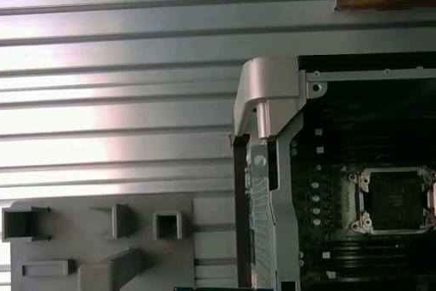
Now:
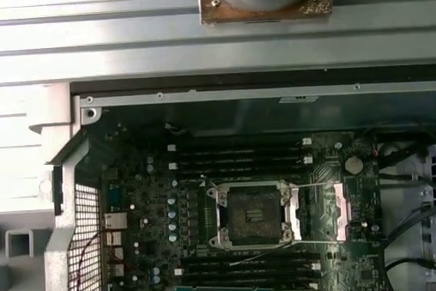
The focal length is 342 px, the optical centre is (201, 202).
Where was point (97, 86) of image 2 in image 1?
[324, 60]
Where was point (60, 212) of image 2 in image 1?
[276, 186]
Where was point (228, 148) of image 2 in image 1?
[369, 134]
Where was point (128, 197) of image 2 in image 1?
hidden
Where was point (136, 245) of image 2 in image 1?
hidden
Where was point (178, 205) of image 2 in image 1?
[320, 190]
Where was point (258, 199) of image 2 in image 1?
[399, 185]
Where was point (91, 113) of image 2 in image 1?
[316, 88]
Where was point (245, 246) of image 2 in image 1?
[386, 231]
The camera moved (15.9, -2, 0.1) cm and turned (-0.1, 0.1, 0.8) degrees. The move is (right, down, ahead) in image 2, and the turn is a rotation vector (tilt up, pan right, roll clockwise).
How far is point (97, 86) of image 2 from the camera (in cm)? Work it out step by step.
Same point in image 1: (324, 60)
Lens distortion: small
Corrected for the turn = (324, 60) rotated by (0.1, -0.1, -0.8) degrees = (321, 58)
Shift in x = 321 - 97 = 224 px
Pixels from centre = 321 - 201 = 120 px
Depth = (focal length × move right - pixels from centre × move ahead) / shift = (342 × 15.9 - 120 × 0.1) / 224 = (5437.8 - 12) / 224 = 5425.8 / 224 = 24.2 cm
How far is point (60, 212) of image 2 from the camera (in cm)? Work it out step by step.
Same point in image 1: (276, 186)
Lens distortion: small
Corrected for the turn = (276, 186) rotated by (0.1, -0.1, -0.8) degrees = (275, 184)
Shift in x = 275 - 60 = 215 px
Pixels from centre = 275 - 201 = 74 px
Depth = (focal length × move right - pixels from centre × move ahead) / shift = (342 × 15.9 - 74 × 0.1) / 215 = (5437.8 - 7.4) / 215 = 5430.4 / 215 = 25.3 cm
